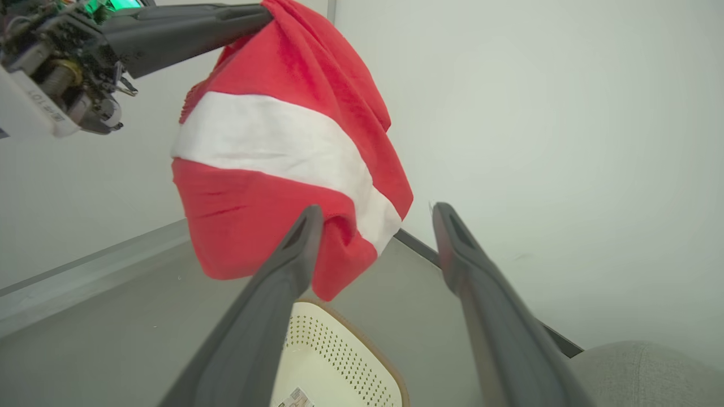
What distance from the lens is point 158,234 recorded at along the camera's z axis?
2.148 feet

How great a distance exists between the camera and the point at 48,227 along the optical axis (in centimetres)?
48.3

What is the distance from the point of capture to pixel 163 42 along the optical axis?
13.7 cm

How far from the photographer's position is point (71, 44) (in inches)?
5.03

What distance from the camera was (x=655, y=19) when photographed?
341 mm

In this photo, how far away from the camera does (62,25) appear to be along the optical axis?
0.400 ft

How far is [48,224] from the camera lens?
48.2 centimetres

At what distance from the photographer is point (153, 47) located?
0.138 meters

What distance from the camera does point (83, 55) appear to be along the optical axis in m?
0.132
